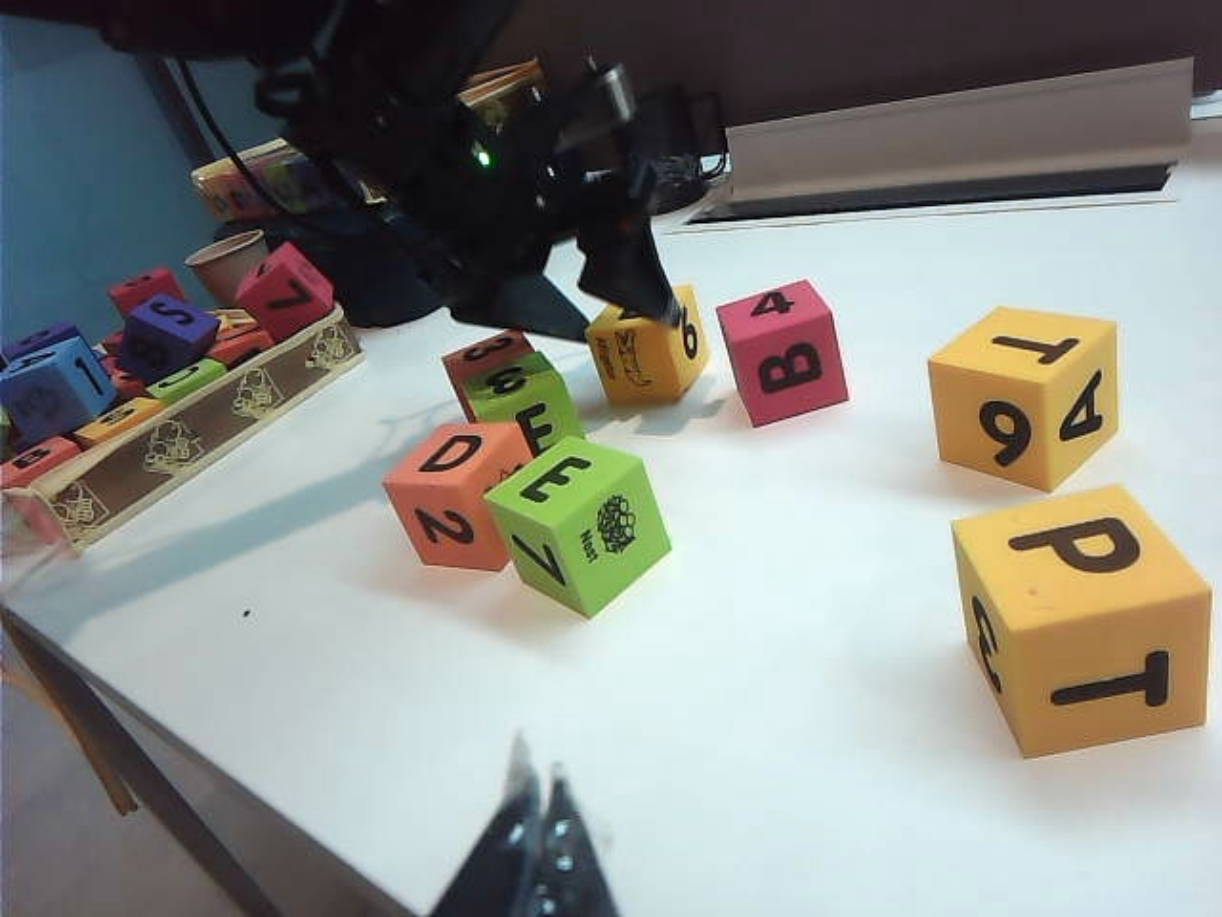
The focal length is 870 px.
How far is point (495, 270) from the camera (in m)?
0.431
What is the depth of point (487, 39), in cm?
37.5
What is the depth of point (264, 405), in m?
0.664
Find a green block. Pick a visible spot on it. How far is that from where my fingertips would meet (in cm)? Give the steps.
Where the fingertips would meet: at (540, 793), depth ~ 9.6 cm
Green block: at (579, 520), depth ~ 34.4 cm
Forward = object depth - fingertip depth = 34.4 - 9.6 = 24.8 cm
Right of the fingertips ~ -0.8 cm
Down from the fingertips ~ -1.1 cm
Total distance = sqrt(forward**2 + right**2 + down**2) = sqrt(24.8**2 + (-0.8)**2 + (-1.1)**2) = 24.8 cm
